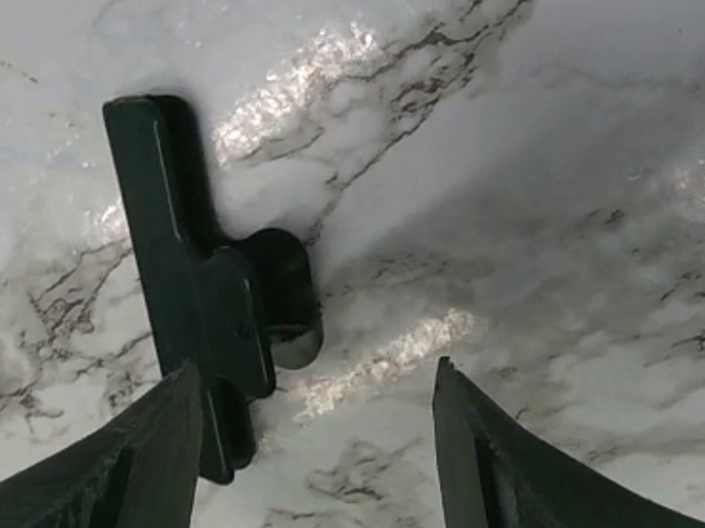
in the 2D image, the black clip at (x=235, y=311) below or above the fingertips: above
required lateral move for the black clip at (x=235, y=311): left
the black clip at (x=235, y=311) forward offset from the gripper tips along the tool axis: 0.025 m
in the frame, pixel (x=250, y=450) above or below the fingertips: below
